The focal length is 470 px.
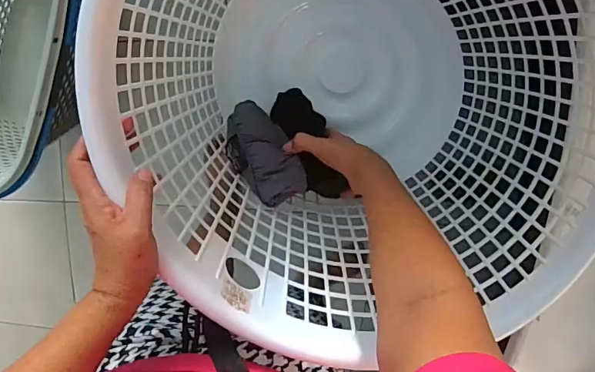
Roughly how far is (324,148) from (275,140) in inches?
2.61

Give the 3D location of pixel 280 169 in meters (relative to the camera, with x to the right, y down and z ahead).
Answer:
(-0.020, -0.018, 0.542)

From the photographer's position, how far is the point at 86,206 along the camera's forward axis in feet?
1.038

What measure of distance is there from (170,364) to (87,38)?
281mm

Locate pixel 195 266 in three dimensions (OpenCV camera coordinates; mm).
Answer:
(-81, 63, 365)

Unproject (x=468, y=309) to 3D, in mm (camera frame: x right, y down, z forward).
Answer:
(119, 78, 299)

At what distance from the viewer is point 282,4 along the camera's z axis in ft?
1.914

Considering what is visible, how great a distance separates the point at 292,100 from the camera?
600 mm

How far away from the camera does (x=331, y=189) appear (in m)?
0.620

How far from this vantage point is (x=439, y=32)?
617 millimetres

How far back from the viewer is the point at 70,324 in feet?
0.983

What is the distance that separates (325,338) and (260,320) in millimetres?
60

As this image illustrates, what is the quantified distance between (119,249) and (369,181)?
9.78 inches

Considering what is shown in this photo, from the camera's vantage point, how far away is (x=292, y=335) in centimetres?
37.3

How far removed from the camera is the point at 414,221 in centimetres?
37.5

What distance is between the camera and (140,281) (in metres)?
0.327
